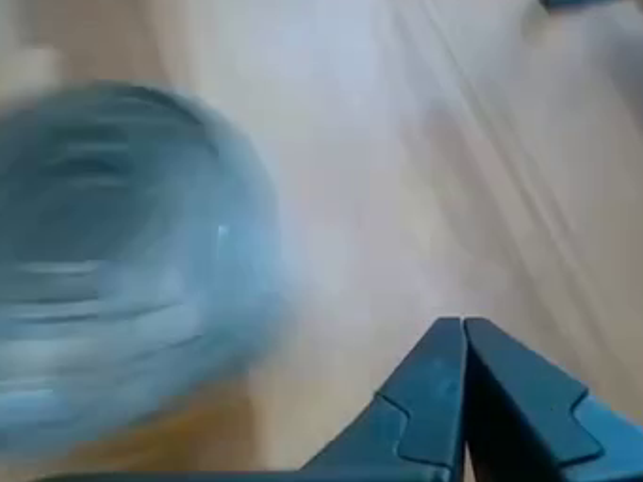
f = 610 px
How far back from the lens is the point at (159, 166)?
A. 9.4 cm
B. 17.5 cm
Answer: B
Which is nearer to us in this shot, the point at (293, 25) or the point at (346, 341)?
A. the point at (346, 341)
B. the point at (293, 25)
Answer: A
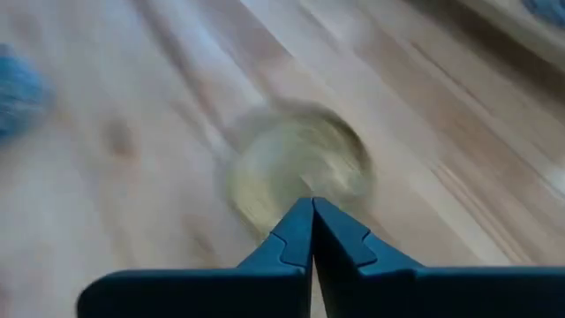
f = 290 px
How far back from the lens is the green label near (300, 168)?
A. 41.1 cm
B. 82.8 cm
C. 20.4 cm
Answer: C
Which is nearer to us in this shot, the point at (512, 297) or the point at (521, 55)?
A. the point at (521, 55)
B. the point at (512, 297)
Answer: B
